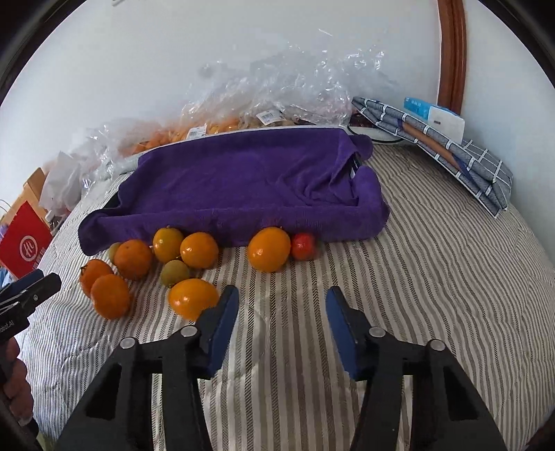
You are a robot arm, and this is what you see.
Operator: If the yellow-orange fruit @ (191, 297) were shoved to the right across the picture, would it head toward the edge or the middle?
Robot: the middle
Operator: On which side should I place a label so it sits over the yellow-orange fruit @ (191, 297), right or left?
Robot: left
